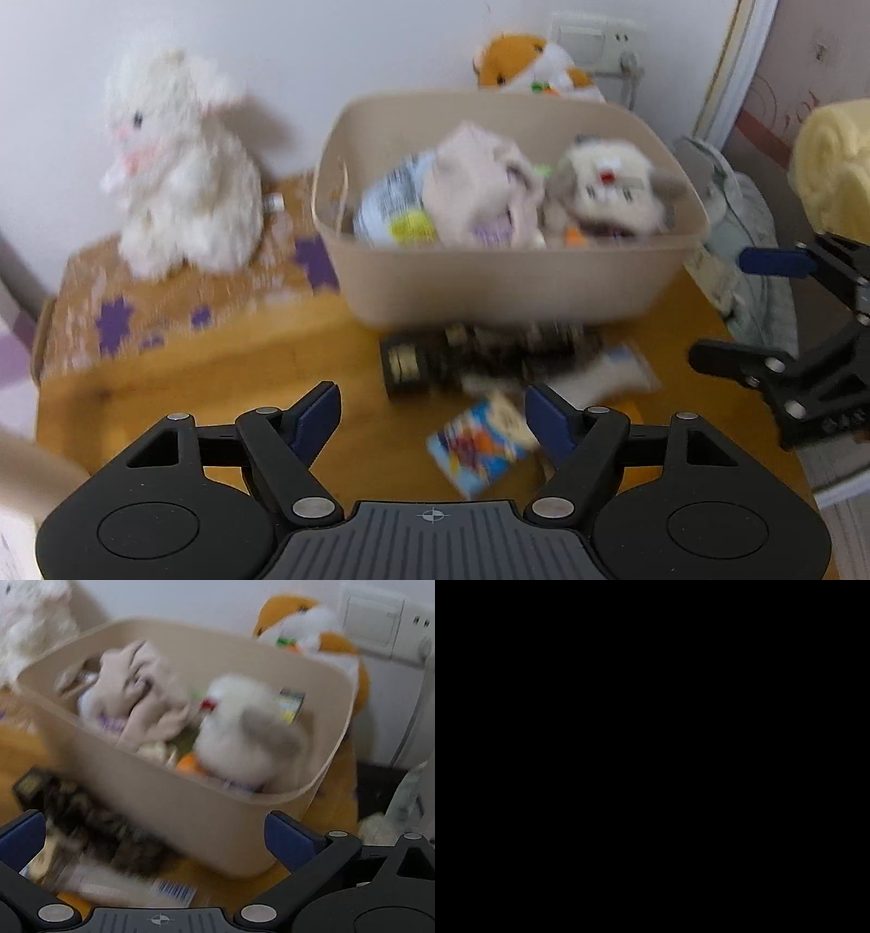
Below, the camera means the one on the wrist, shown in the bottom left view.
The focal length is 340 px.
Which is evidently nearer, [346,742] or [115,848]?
[115,848]

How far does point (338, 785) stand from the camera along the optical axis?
36.9 cm

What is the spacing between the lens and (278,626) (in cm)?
36.7

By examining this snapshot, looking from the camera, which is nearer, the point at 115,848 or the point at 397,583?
the point at 115,848

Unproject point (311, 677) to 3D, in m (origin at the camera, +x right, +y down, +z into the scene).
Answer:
(0.098, -0.078, 0.336)

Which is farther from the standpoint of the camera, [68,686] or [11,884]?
[68,686]

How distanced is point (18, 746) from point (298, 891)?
0.421m

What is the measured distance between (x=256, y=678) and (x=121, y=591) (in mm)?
260

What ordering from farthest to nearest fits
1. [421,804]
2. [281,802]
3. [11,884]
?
1. [421,804]
2. [281,802]
3. [11,884]

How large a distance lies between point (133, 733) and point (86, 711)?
0.053 metres

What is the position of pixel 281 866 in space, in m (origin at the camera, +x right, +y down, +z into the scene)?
(0.058, 0.096, 0.290)

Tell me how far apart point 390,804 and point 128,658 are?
0.362 meters

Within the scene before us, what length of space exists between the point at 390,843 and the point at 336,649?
0.226 metres

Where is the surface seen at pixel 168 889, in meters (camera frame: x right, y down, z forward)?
(-0.035, 0.106, 0.256)

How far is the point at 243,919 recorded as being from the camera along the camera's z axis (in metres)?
0.060

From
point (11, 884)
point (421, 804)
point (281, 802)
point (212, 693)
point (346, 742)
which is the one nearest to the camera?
point (11, 884)

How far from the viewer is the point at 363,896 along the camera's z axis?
0.211ft

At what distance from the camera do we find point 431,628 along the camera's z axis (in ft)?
1.252

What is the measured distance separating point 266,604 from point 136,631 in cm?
16.9

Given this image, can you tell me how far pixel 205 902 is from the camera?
0.852ft

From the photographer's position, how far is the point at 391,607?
38.2cm

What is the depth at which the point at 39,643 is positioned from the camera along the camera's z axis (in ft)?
1.394

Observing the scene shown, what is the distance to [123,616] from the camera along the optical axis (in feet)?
1.606
